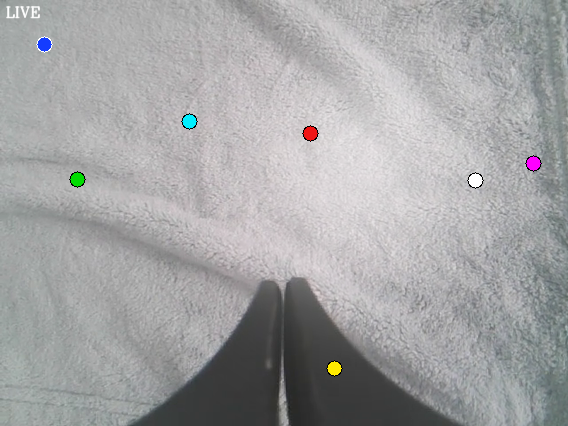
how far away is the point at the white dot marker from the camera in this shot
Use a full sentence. In this image, the depth of the point at the white dot marker is roughly 19.8 centimetres.
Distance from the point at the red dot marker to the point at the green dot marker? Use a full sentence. The point at the green dot marker and the point at the red dot marker are 13.9 centimetres apart.
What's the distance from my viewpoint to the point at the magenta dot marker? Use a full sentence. The scene depth at the point at the magenta dot marker is 19.3 centimetres.
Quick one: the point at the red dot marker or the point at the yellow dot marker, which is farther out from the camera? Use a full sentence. Out of the point at the yellow dot marker and the point at the red dot marker, the one further from the camera is the point at the red dot marker.
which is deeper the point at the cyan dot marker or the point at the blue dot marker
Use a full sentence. In this photo, of the point at the cyan dot marker and the point at the blue dot marker, the more distant one is the point at the blue dot marker.
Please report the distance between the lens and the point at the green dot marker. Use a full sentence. Looking through the camera, the point at the green dot marker is about 25.6 centimetres away.
